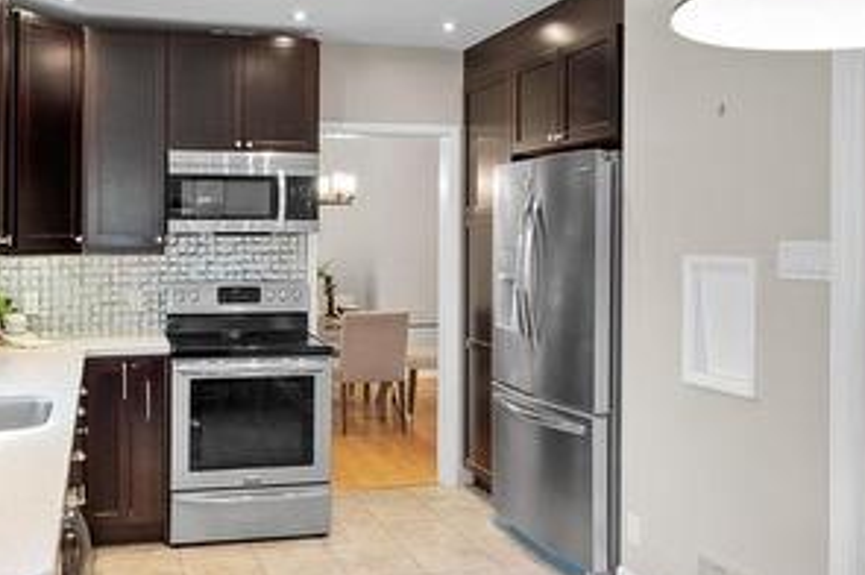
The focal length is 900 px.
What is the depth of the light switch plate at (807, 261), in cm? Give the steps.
Endpoints: (777, 260), (831, 260)
True span ≈ 16.2 cm
Apparent span = 831 − 777 = 54 px
Distance = focal length × true span ÷ apparent span = 900 × 16.2 ÷ 54 = 270.0 cm
